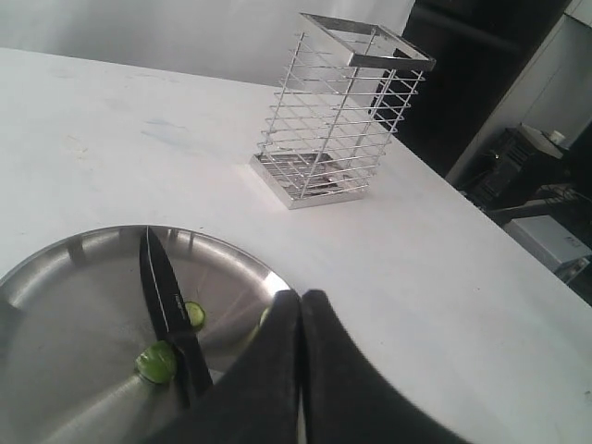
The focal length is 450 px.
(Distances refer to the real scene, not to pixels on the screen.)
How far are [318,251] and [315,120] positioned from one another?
37.9 centimetres

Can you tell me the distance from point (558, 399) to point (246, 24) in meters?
0.728

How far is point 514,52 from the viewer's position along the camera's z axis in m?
2.145

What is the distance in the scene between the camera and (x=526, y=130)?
2506 millimetres

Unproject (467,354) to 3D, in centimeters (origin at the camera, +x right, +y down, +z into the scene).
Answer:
(17.9, 15.9, 47.8)

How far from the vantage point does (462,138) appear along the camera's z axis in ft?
7.729

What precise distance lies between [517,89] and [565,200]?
114.3 cm

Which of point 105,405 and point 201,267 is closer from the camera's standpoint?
point 105,405

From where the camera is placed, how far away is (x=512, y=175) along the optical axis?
2439 millimetres

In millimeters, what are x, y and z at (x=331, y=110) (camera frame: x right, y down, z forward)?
(73, -182, 907)

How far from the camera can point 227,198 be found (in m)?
0.530

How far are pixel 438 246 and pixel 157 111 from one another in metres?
0.437

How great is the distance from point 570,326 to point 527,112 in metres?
2.210

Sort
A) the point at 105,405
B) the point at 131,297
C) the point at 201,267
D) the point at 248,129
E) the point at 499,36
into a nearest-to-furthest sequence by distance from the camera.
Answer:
the point at 105,405
the point at 131,297
the point at 201,267
the point at 248,129
the point at 499,36

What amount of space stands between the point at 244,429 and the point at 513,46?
7.907 ft

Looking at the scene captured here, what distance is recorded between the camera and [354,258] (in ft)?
1.749

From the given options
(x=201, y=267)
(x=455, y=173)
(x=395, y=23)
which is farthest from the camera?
(x=455, y=173)

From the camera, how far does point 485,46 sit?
2.035 m

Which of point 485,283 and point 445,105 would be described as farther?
point 445,105

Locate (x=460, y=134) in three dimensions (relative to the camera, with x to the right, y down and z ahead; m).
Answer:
(0.842, -0.342, 2.331)

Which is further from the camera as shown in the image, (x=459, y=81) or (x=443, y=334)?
(x=459, y=81)

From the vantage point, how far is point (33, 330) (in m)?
0.315

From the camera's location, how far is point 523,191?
2.562 metres
